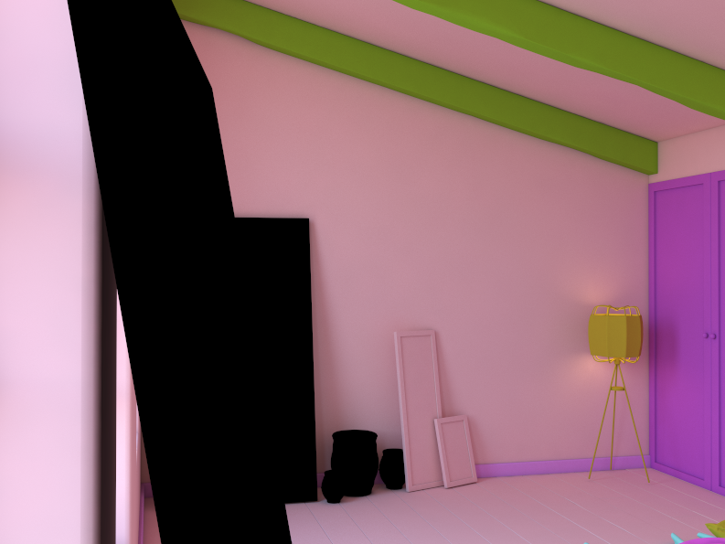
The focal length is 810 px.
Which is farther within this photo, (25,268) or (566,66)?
(566,66)

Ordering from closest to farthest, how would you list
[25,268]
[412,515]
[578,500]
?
[25,268] → [412,515] → [578,500]

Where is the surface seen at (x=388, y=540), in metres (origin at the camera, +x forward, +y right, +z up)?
(5.34, 0.17, -1.76)

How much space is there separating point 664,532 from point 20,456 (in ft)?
17.7

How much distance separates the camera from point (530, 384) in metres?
7.15

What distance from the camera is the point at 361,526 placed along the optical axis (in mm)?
5637

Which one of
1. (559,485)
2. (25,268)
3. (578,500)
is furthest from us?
(559,485)

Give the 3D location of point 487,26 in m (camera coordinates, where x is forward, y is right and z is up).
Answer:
(5.06, 0.78, 1.53)

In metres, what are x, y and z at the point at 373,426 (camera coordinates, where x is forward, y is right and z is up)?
(6.79, 0.09, -1.29)

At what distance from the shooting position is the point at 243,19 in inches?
251

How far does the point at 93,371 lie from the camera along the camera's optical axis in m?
1.07

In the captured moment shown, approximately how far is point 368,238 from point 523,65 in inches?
72.4

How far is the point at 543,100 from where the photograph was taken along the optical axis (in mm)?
6970

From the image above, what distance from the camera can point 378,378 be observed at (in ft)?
22.3

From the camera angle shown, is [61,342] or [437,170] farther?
[437,170]

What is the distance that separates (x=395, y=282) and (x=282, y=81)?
1.90 metres

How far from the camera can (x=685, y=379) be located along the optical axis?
6987mm

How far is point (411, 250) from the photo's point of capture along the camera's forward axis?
688 cm

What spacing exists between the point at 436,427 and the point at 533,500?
3.11 feet

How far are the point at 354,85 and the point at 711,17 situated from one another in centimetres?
288

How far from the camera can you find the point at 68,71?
3.49 ft

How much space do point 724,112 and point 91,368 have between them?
5.37 metres

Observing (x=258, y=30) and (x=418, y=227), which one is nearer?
(x=258, y=30)
